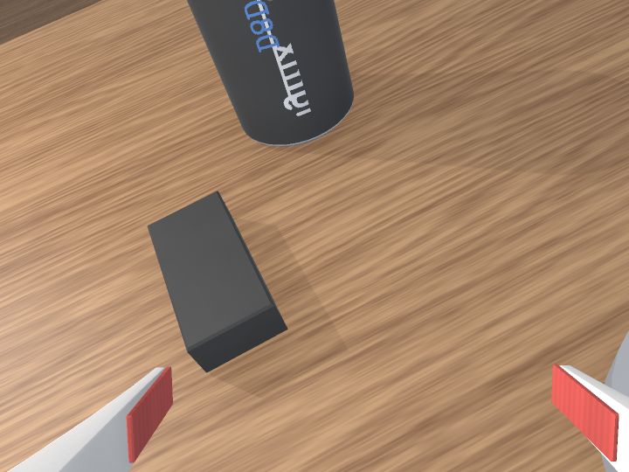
**Question:** Next, the distance between the can seen at <279, 65> and the block seen at <213, 283>.
**Answer:** Around 11.7 cm, point to point.

**Question:** Give me the range from the camera to the block seen at <213, 283>.
**Answer:** Roughly 23.1 cm from the viewpoint.

**Question:** distance camera the can seen at <279, 65>
**Answer:** 26.8 cm.

**Question:** Is the spot at pixel <176, 259> farther from the camera than the spot at pixel <19, 305>? True or false?
**Answer:** False

**Question:** Tell me how much more distant the spot at pixel <338, 77> is than the spot at pixel <610, 321>.
**Answer:** 9.2 cm behind.

